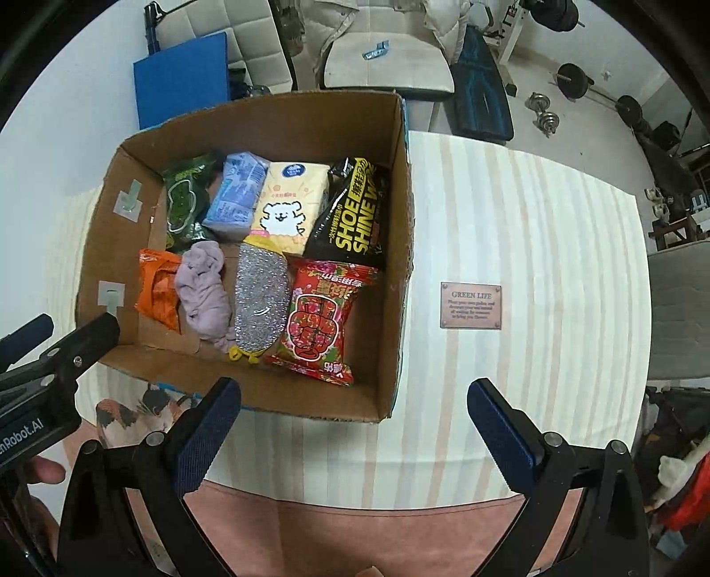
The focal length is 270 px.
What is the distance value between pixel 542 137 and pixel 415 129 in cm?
75.4

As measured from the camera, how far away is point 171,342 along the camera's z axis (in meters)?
0.28

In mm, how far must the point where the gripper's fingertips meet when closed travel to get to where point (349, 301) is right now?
113

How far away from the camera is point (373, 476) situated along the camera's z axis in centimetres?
25.9

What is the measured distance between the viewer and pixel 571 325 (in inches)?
10.21

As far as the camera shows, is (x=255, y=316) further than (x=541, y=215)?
No

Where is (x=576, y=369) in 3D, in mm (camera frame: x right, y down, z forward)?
(287, 89, 254)

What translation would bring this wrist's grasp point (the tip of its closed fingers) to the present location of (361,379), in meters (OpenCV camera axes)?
(0.007, 0.040, 0.129)

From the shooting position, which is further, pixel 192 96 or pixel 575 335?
pixel 192 96

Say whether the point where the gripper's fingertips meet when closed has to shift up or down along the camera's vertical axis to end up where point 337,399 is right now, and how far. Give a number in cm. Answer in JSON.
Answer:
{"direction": "down", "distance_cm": 3.7}

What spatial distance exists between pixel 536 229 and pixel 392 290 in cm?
22.2

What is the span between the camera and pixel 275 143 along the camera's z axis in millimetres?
249

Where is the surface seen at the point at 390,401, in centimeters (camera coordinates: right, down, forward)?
(2.3, 6.1, 15.7)

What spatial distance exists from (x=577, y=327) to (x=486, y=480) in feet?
0.73

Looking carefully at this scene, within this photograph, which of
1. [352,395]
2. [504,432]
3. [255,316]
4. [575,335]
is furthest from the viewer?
[575,335]

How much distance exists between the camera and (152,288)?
232mm

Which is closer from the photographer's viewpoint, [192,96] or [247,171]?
[247,171]

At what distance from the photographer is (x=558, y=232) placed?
0.27 meters

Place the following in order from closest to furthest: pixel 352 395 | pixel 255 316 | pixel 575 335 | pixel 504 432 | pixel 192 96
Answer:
pixel 504 432, pixel 352 395, pixel 255 316, pixel 575 335, pixel 192 96

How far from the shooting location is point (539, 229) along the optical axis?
271 mm

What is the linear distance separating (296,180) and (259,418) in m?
0.25

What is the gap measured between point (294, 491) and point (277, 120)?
402 millimetres

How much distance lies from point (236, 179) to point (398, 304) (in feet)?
0.71

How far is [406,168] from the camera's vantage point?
6.74 inches

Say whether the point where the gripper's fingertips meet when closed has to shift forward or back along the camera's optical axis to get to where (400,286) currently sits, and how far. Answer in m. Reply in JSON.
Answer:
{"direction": "forward", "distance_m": 0.043}

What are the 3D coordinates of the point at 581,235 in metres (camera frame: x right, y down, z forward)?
(0.313, -0.090, 0.267)

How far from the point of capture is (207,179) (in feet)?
0.87
